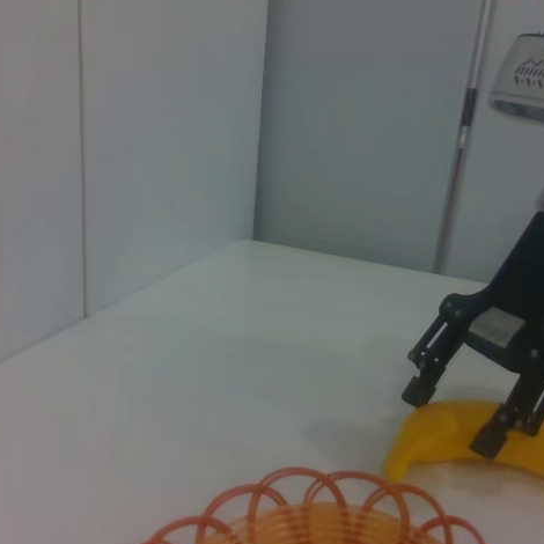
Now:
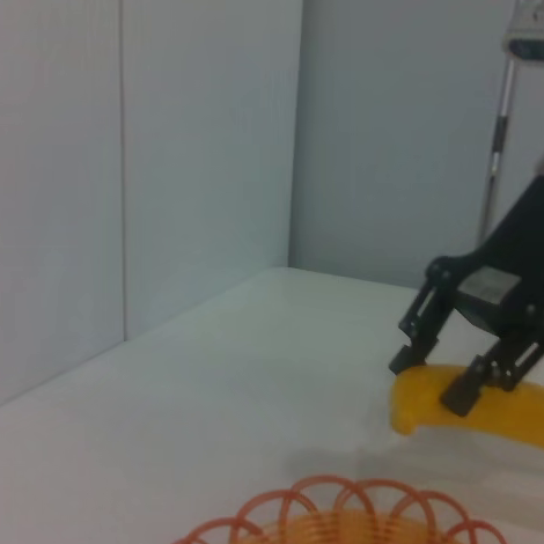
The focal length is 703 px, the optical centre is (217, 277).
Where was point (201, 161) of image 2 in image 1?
[166, 131]
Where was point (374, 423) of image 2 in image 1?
[342, 405]
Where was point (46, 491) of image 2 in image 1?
[1, 481]
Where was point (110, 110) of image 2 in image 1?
[69, 75]
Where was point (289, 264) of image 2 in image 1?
[255, 235]
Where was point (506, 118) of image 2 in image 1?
[475, 92]
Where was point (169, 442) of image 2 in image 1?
[132, 427]
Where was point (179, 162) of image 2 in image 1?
[143, 132]
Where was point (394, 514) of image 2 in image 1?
[366, 507]
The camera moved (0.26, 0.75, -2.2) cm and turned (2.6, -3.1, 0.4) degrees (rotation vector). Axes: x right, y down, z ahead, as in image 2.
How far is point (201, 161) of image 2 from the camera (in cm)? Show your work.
Same point in image 1: (166, 131)
Lens distortion: small
Without the rotation = (166, 131) rotated by (-2.6, 3.1, -0.4) degrees = (203, 165)
Parallax in y = 165 - 161 = 4 px, too small to triangulate
Depth ≈ 72.5 cm
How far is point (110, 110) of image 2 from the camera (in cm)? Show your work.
Same point in image 1: (69, 75)
Lens distortion: small
Without the rotation = (69, 75) rotated by (-2.6, 3.1, -0.4) degrees = (109, 112)
Parallax in y = 112 - 110 = 2 px, too small to triangulate
Depth ≈ 58.1 cm
